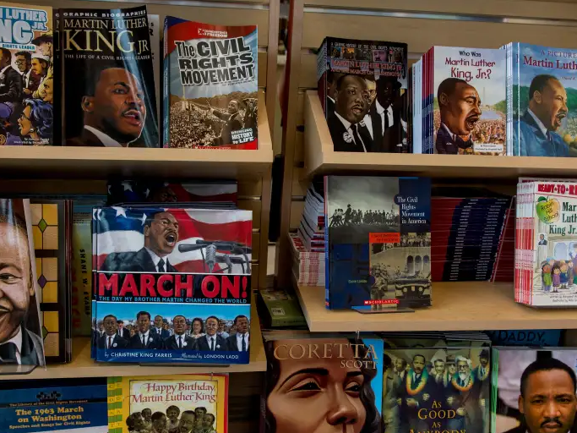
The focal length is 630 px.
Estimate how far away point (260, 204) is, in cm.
128.9
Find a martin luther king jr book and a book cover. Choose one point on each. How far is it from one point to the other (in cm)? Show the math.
Martin luther king jr book: at (108, 79), depth ~ 103.4 cm
Book cover: at (171, 285), depth ~ 102.2 cm
Difference in the image plane ~ 35.6 cm
Depth difference = 103.4 - 102.2 = 1.2 cm
Straight-line distance = sqrt(difference in the image plane**2 + depth difference**2) = sqrt(35.6**2 + 1.2**2) = 35.6 cm
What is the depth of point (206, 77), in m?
1.03
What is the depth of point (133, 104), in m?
1.04
